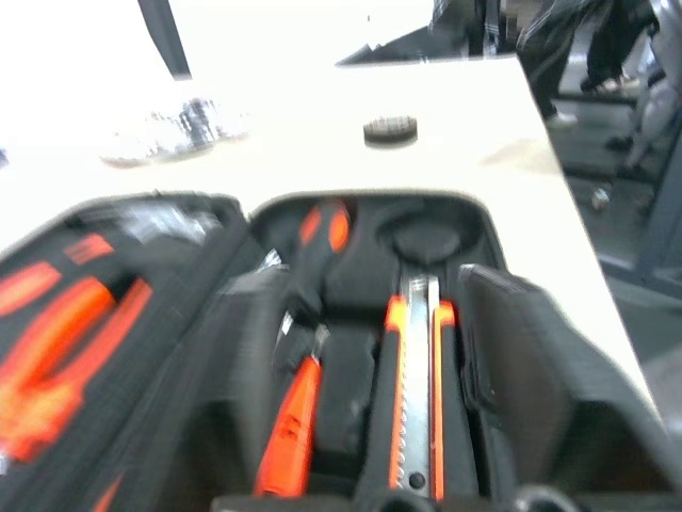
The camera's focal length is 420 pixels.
lens-to-surface at <94, 428> distance ... 14 centimetres.
the surface at <356, 354> range from camera ... 16 centimetres.
camera proximity the surface at <55, 358> vs the surface at <665, 188> ... The surface at <55, 358>.
